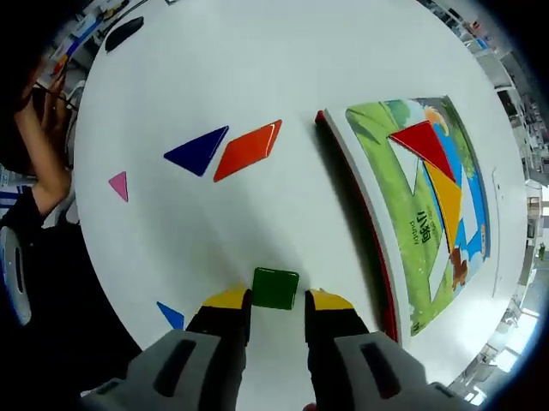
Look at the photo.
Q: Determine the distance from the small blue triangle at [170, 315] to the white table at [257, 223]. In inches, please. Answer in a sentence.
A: The actual distance between the small blue triangle at [170, 315] and the white table at [257, 223] is close to 4.8 inches.
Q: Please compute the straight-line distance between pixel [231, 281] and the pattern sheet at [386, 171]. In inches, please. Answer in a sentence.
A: The real-world distance between pixel [231, 281] and the pattern sheet at [386, 171] is approximately 5.2 inches.
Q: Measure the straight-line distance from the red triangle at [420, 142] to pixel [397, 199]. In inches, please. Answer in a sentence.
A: Pixel [397, 199] lies at a distance from the red triangle at [420, 142] of about 2.3 inches.
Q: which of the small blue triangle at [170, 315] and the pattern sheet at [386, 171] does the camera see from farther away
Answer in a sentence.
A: Of the small blue triangle at [170, 315] and the pattern sheet at [386, 171], the one sitting further away is the small blue triangle.
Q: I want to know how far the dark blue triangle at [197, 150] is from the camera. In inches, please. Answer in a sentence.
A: From the lens, the dark blue triangle at [197, 150] is about 4.9 inches away.
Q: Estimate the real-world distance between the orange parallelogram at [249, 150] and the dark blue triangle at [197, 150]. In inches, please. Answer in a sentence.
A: From the orange parallelogram at [249, 150] to the dark blue triangle at [197, 150] it is 1.6 inches.
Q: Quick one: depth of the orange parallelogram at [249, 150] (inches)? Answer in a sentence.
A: The camera sees the orange parallelogram at [249, 150] at a depth of 4.9 inches.
